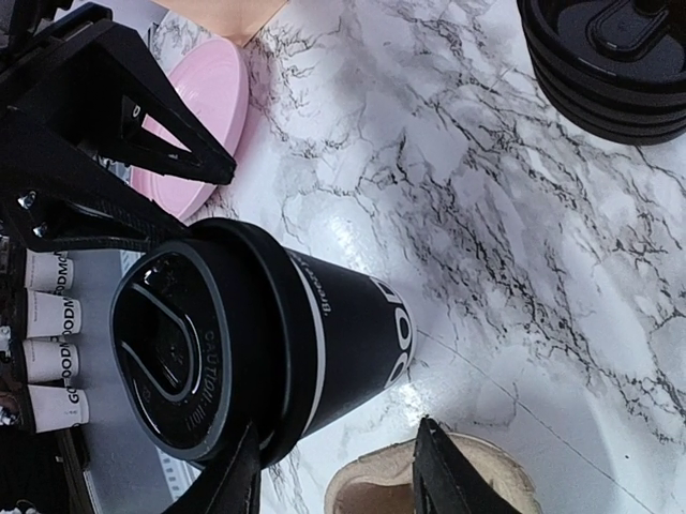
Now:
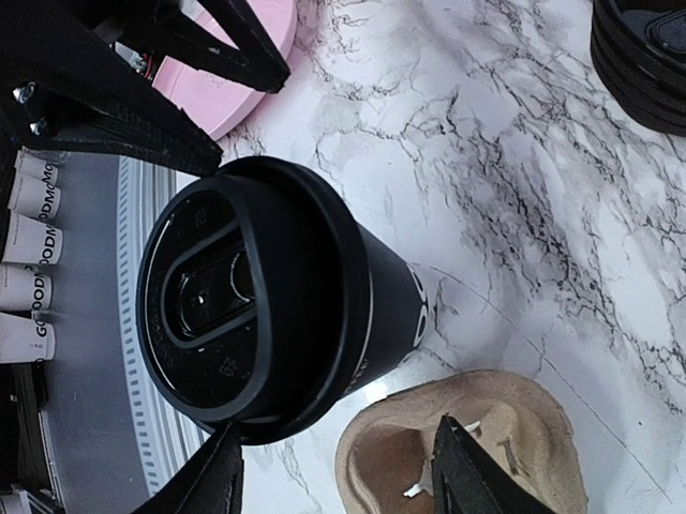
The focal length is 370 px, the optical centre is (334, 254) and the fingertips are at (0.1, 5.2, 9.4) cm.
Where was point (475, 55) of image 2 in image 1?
[418, 90]
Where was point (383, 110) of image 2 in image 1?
[337, 166]
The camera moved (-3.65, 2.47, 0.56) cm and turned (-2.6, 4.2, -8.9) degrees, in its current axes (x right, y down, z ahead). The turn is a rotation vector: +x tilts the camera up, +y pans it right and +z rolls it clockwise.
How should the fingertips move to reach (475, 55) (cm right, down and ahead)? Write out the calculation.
Match in image 1: (418, 90)
Lens distortion: too large to triangulate
Estimated depth ≈ 19.5 cm
Right of the camera ≈ 8.7 cm
Down from the camera ≈ -12.4 cm
From the fingertips = (right, down, depth) - fingertips = (8.7, -12.4, 19.5) - (0.1, 5.2, 9.4) = (8.6, -17.6, 10.1) cm
Between the fingers? no
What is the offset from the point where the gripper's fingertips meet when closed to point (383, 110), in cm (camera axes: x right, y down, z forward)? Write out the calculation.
Match in image 1: (337, 166)
Lens distortion: small
With the camera's turn undone = (337, 166) rotated by (2.6, -4.2, 8.9) degrees = (325, 147)
Disparity in x = 325 - 383 = -58 px
Pixels from centre = 325 - 334 = -9 px
Depth = (focal length × move right - pixels from centre × move ahead) / disparity = (370 × (-3.65) - (-9) × 0.56) / (-58) = (-1350.5 - (-5.04)) / (-58) = -1345.46 / (-58) = 23.2 cm
Right of the camera ≈ 3.2 cm
Down from the camera ≈ -9.5 cm
From the fingertips = (right, down, depth) - fingertips = (3.2, -9.5, 23.2) - (0.1, 5.2, 9.4) = (3.1, -14.7, 13.8) cm
Between the fingers? no
